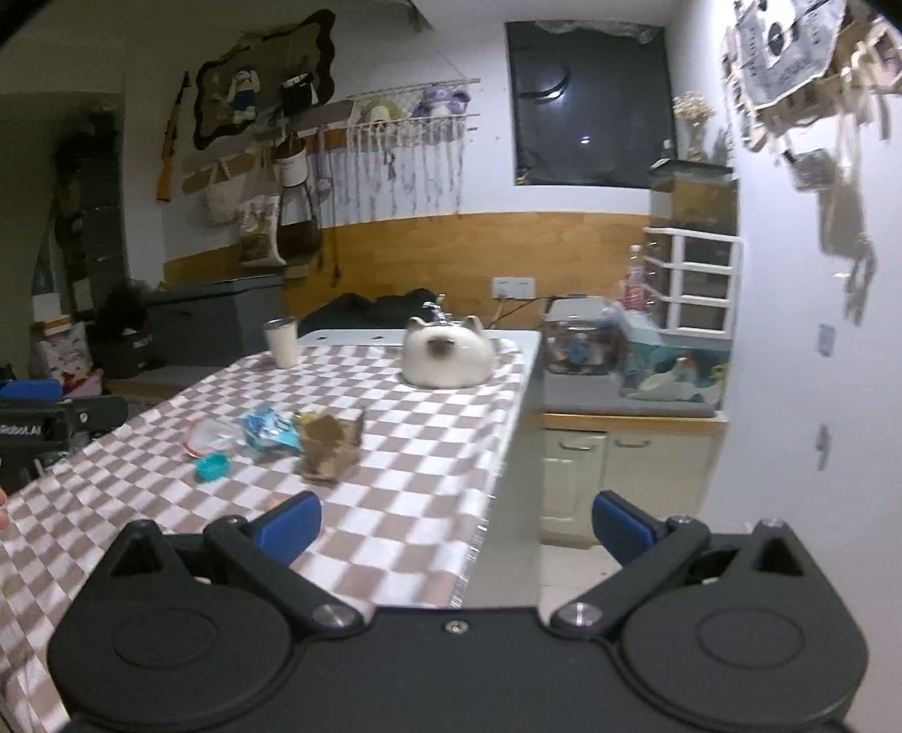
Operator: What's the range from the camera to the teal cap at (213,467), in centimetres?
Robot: 50 centimetres
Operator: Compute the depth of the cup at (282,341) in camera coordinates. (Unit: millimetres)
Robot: 904 millimetres
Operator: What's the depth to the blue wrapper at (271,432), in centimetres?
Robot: 53 centimetres
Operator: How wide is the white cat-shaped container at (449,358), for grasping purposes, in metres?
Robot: 0.12 metres
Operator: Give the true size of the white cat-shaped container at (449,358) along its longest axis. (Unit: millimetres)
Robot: 173 millimetres
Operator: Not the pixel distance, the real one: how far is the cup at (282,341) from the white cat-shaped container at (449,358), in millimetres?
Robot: 427 millimetres
